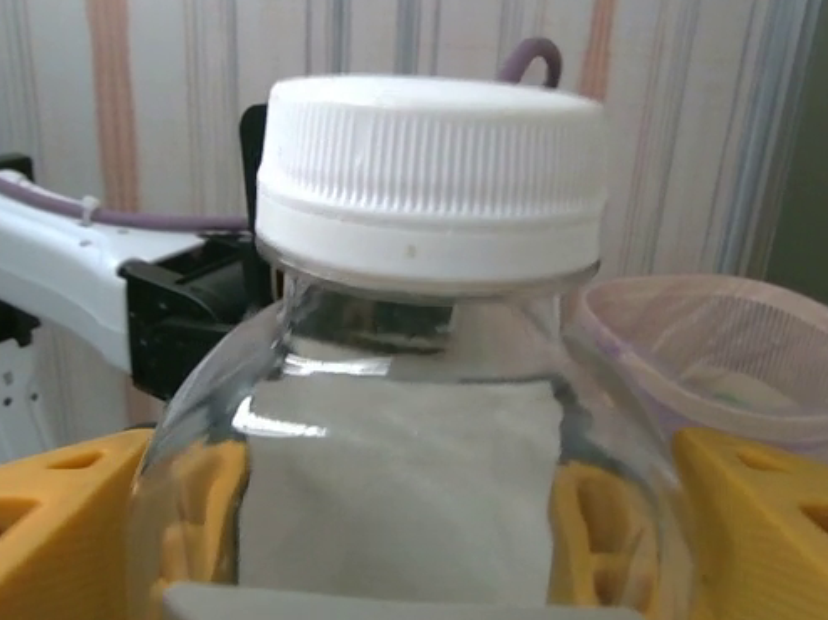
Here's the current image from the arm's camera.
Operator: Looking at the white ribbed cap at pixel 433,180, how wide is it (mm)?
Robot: I'd put it at 28 millimetres.
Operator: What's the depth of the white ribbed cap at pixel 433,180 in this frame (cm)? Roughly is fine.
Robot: 8 centimetres, roughly.
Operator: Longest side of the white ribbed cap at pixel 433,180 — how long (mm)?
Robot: close to 48 millimetres
